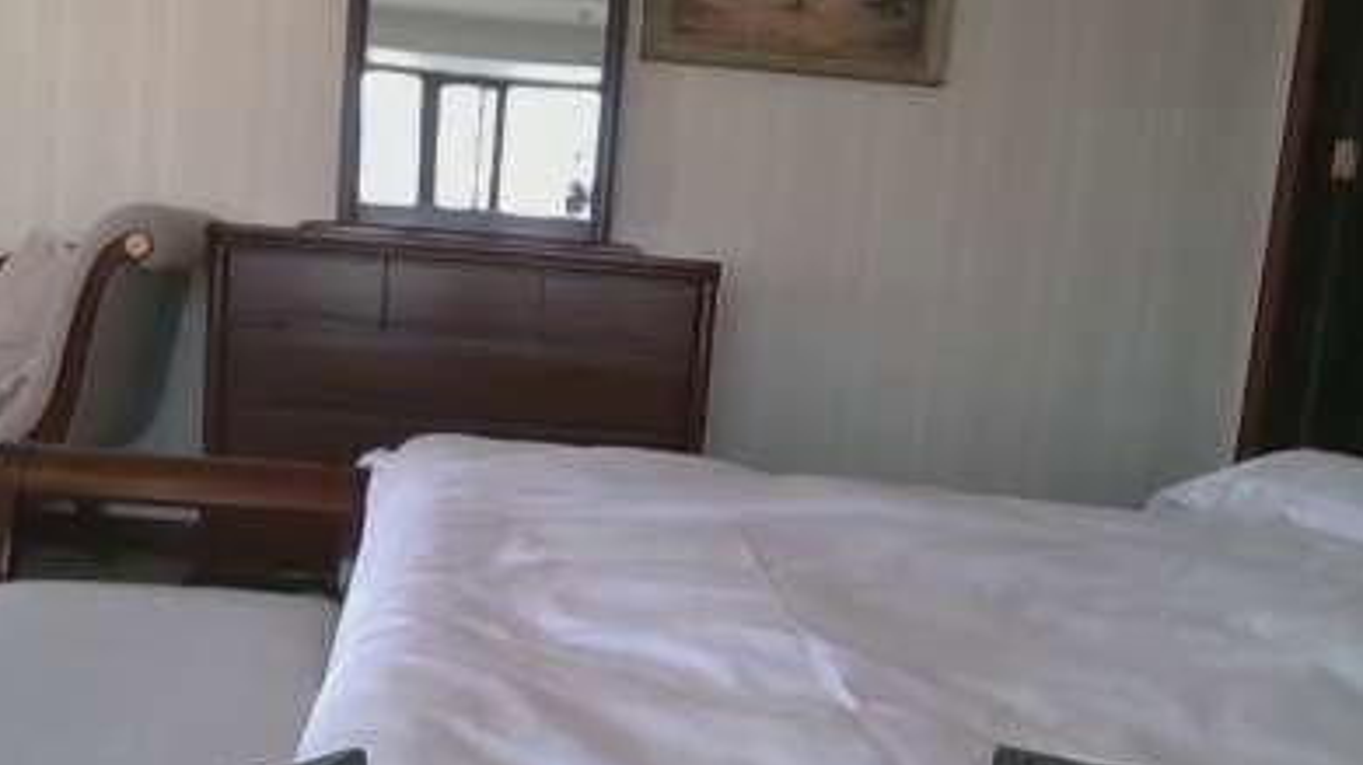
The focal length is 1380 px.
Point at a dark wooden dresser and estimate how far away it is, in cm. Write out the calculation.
Position in the image: (358, 337)
Opposite edges: (212, 341), (708, 356)
Span in pixels = √((708 - 212)² + (356 - 341)²) = 496 px
Actual span ≈ 112.3 cm
Depth = focal length · actual span / span in pixels = 1380 · 112.3 / 496 = 312.4 cm
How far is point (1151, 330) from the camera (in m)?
3.75
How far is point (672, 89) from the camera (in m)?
3.56
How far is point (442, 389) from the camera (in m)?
3.14
